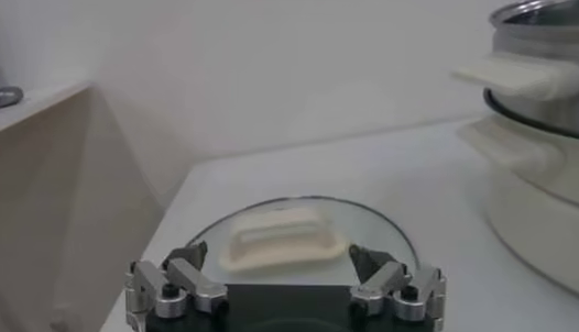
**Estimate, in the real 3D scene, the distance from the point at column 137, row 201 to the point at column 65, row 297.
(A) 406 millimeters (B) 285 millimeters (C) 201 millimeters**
(A) 406 millimeters

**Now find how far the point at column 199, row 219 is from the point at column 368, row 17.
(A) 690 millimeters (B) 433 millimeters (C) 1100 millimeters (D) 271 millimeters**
(B) 433 millimeters

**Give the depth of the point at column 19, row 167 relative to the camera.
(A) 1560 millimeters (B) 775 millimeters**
(B) 775 millimeters

